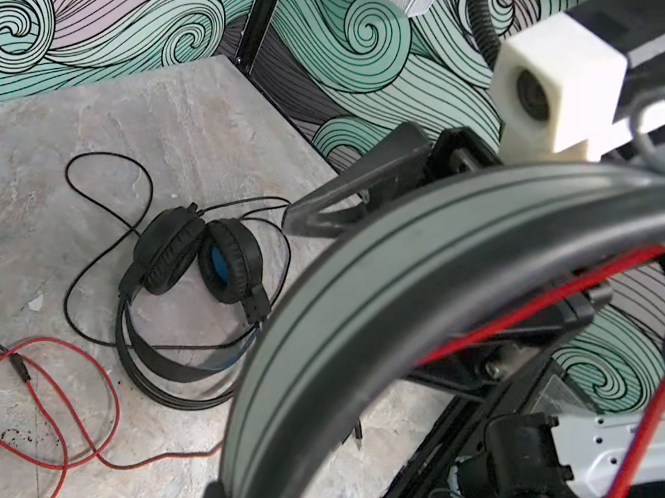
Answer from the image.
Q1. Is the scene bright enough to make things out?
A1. Yes, it is evenly lit and bright enough to see things clearly, though the image looks a little soft.

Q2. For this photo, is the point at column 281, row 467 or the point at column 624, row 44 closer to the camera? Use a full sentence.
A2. In the comparison between the point at column 281, row 467 and the point at column 624, row 44, the closer to the camera is the point at column 281, row 467.

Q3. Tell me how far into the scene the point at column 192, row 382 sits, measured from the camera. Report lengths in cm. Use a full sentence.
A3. The z-distance from the camera to the point at column 192, row 382 is 52.7 centimetres.

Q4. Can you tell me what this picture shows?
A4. A pair of black headphones with a cord lies on a grey marble-look surface beside a red cable, with robot-like hardware and a large curved band in front and a green swirling wave pattern behind.

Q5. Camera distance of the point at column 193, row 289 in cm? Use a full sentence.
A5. From the viewpoint of this photo, the point at column 193, row 289 is 59.5 centimetres away.

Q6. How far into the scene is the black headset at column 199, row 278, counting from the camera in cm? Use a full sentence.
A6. Measured from the camera, the black headset at column 199, row 278 is 60.8 centimetres away.

